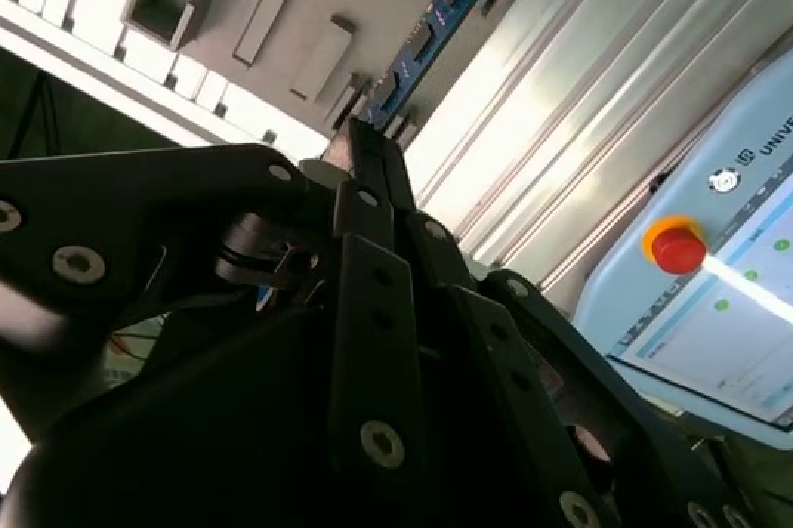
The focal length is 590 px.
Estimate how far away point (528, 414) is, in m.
0.078
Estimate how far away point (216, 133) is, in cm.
42.7
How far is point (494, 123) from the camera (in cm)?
39.3
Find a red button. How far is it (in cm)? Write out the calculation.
Pixel: (679, 252)
Endpoints: (679, 228), (679, 274)
Size in the image = 274 - 228 = 46 px
True size ≈ 2.9 cm
Distance = focal length × true size / size in the image = 590 × 2.9 / 46 = 37.2 cm
